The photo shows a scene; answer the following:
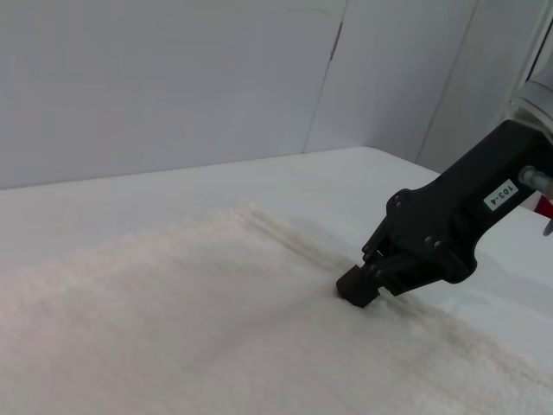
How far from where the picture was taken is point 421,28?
75.2 centimetres

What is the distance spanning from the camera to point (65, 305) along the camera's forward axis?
284 mm

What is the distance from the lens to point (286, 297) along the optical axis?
1.126 feet

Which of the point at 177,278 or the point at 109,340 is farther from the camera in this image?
the point at 177,278

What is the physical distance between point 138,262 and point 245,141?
257mm

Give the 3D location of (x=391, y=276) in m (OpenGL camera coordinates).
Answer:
(0.071, -0.039, -0.311)

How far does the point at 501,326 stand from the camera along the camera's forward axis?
0.380m

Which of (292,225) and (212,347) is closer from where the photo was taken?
(212,347)

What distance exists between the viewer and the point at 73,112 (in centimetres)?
38.9

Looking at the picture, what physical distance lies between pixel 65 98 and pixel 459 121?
2.753 ft

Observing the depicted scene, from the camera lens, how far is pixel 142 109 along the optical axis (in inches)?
17.18

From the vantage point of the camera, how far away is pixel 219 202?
0.466m

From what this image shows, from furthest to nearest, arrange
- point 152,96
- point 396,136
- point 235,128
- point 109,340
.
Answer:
point 396,136 > point 235,128 > point 152,96 > point 109,340

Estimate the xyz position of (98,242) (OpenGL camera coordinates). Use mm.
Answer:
(-116, -22, -354)

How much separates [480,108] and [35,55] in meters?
0.924

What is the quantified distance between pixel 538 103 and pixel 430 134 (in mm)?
725

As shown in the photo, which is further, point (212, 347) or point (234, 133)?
point (234, 133)

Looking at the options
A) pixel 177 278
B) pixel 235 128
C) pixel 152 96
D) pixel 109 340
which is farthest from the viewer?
pixel 235 128

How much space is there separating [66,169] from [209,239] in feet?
0.410

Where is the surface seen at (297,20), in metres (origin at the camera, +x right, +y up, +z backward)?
(0.027, 0.191, -0.534)

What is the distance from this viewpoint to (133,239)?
370mm

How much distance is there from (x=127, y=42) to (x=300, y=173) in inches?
10.67

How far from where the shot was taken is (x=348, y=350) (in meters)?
0.305
